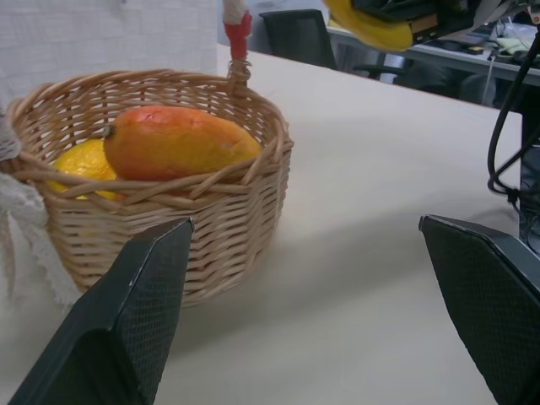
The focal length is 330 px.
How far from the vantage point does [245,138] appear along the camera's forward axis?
196 millimetres

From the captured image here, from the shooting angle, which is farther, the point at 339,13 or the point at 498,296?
the point at 339,13

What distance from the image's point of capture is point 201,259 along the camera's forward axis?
0.190 meters

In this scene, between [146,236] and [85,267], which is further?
[85,267]

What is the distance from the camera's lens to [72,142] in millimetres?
263

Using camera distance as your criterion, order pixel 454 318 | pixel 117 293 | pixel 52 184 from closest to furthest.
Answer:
pixel 117 293
pixel 454 318
pixel 52 184

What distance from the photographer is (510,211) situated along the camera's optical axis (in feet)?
1.196

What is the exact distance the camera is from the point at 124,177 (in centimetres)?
16.8

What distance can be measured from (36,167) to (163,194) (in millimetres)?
61

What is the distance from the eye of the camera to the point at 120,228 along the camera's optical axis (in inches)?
6.71

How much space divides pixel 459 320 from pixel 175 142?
0.142 meters

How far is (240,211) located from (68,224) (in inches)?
3.47

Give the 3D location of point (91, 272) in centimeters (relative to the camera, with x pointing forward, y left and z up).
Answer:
(19.1, 10.3, -4.0)

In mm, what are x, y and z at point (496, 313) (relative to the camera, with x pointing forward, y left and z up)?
(68, -47, -22)

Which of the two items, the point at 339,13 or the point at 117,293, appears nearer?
the point at 117,293

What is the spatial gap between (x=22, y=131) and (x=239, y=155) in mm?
139

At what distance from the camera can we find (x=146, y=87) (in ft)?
0.961

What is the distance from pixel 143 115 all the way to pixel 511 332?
0.551 ft

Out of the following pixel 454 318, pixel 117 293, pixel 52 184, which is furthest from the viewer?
pixel 52 184

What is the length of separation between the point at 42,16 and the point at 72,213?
375mm

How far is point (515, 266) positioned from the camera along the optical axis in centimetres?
6.4

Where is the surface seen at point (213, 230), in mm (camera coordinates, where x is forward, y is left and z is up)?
(182, 30, -14)

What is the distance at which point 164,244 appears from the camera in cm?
7.9
